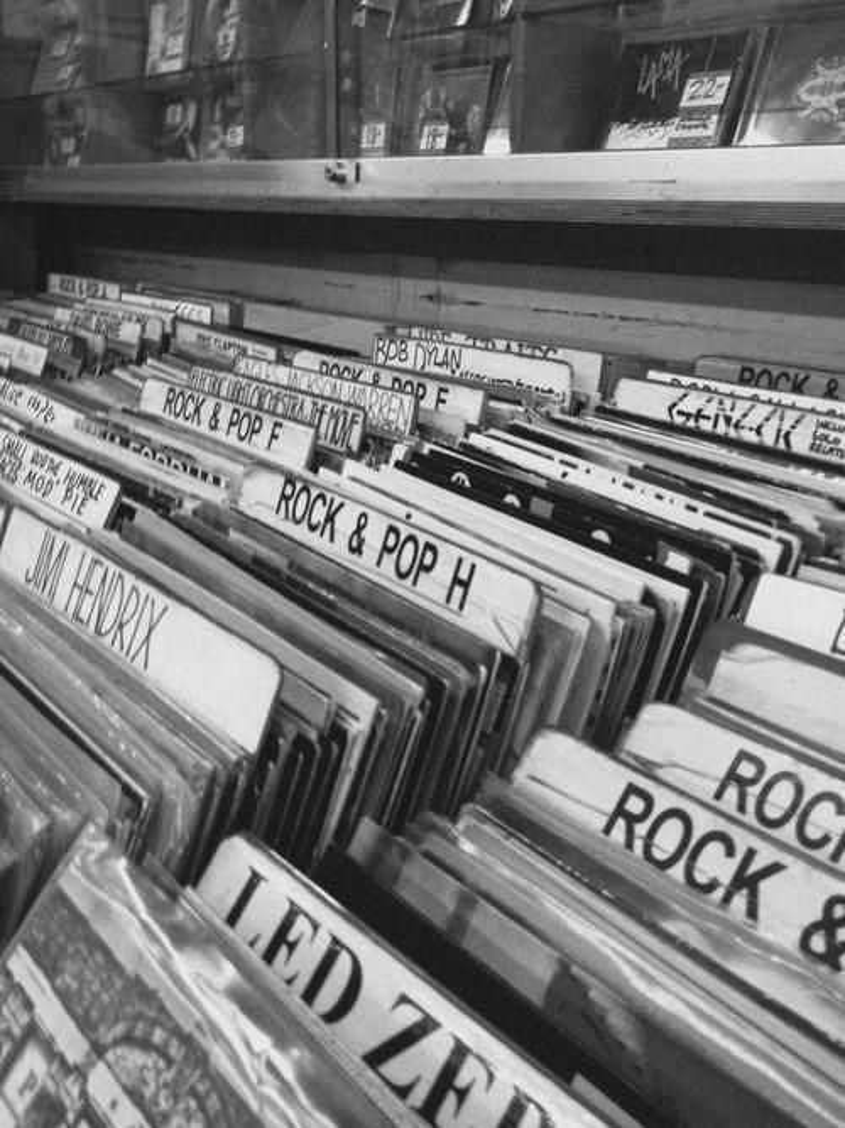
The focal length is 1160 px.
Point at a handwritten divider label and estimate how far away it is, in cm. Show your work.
Pixel: (396, 553)
Edges: (244, 479), (531, 621)
Span in pixels = sqrt((531 - 244)**2 + (621 - 479)**2) = 320 px
True span ~ 27.0 cm
Depth = focal length * true span / span in pixels = 1160 * 27.0 / 320 = 97.9 cm
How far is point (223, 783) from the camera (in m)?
0.793
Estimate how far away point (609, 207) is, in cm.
139.1
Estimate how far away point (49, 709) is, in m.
0.861
